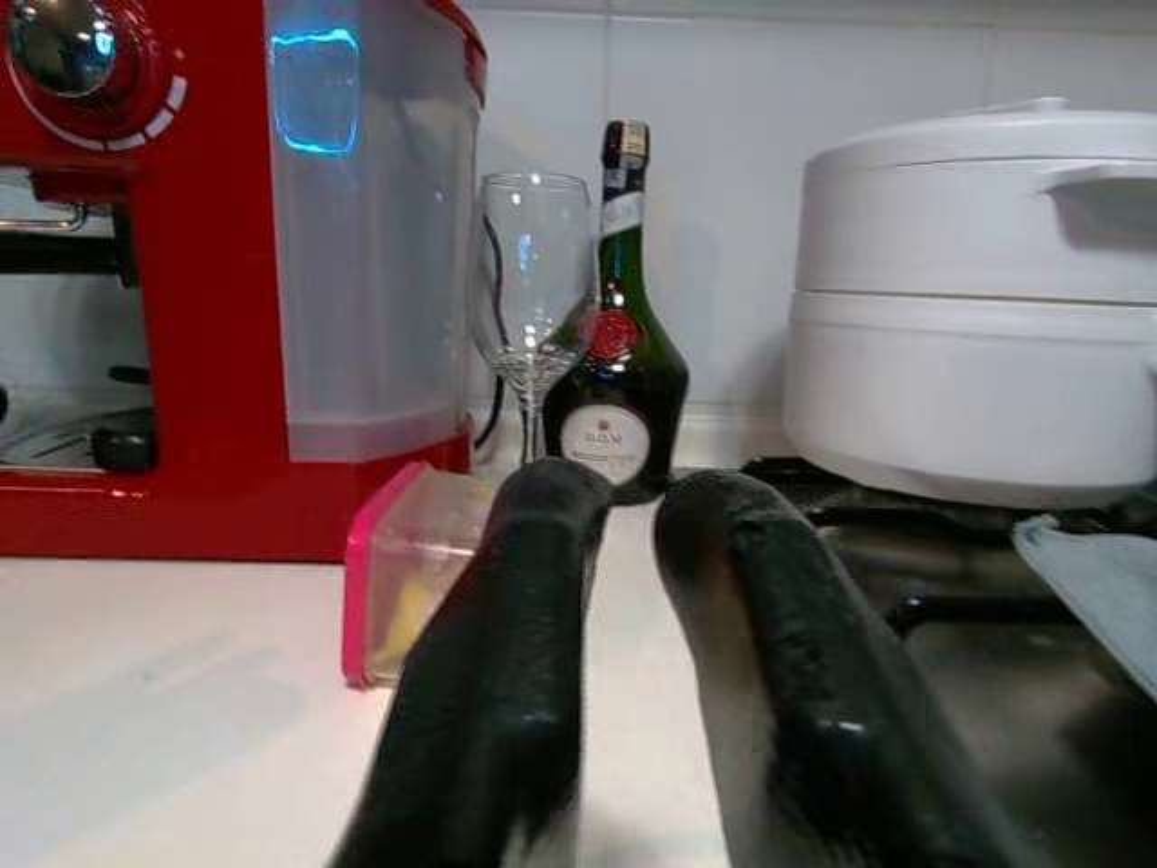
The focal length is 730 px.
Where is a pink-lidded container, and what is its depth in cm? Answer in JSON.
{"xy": [416, 534], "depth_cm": 24.3}
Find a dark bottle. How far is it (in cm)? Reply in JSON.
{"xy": [611, 415], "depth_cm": 44.7}
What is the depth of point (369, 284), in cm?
34.2
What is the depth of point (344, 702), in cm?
23.5
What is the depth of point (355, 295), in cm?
33.9
